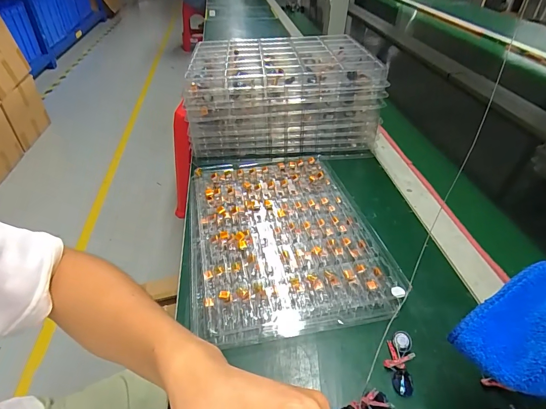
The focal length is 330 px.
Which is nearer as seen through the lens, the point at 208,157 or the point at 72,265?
the point at 72,265

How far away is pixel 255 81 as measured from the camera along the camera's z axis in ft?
1.584

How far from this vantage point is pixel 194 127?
50.8 cm

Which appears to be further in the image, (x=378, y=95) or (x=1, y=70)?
(x=1, y=70)

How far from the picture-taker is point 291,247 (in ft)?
1.210

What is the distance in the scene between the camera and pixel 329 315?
1.030 feet

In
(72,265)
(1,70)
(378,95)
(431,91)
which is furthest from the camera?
(1,70)

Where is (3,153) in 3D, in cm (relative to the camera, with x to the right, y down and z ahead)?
(-146.3, -27.5, 181.4)

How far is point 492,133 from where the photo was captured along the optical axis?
718mm

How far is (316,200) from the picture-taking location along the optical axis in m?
0.436

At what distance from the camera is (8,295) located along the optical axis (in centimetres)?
28.6

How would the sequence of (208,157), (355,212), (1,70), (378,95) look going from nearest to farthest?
1. (355,212)
2. (378,95)
3. (208,157)
4. (1,70)

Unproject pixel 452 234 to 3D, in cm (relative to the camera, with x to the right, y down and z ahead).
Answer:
(21.5, 3.6, 40.1)

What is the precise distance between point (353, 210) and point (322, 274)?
119mm

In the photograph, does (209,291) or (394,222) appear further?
(394,222)

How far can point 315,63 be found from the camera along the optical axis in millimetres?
523

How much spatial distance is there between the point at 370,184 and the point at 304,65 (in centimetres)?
21.1

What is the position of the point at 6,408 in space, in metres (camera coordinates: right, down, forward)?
(-0.325, 0.249, 0.408)

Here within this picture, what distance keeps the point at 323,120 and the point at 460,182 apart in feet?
1.624

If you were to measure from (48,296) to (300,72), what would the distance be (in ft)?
1.386

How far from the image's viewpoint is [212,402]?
0.196 meters

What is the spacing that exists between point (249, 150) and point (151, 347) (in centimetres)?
35.4

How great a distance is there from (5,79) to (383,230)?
2.246m
